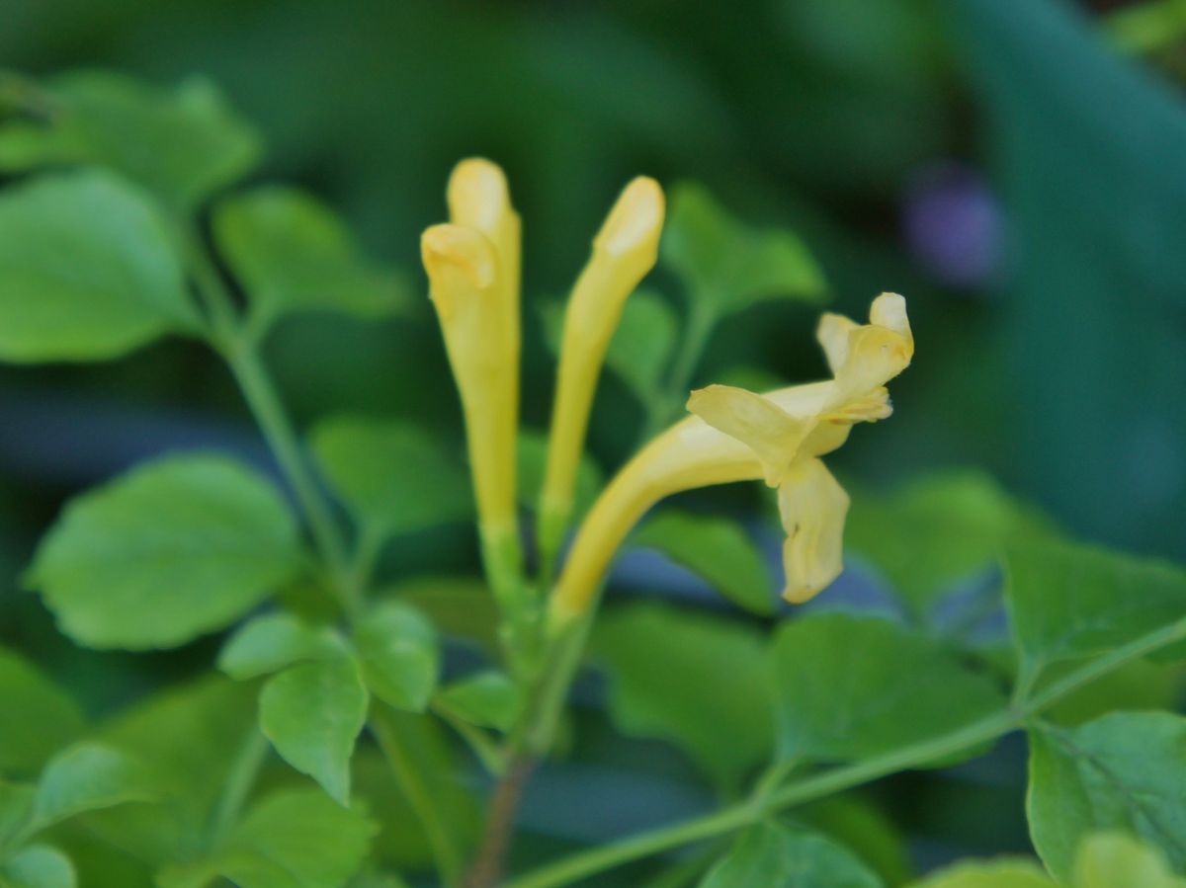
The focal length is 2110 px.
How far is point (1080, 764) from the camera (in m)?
0.201
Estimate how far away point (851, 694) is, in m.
0.227
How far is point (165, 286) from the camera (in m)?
0.267
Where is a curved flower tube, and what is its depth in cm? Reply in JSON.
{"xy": [593, 339], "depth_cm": 22.0}
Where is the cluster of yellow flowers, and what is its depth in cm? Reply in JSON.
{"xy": [671, 454], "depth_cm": 21.3}
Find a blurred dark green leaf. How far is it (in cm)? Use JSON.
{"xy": [165, 554], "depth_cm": 24.6}
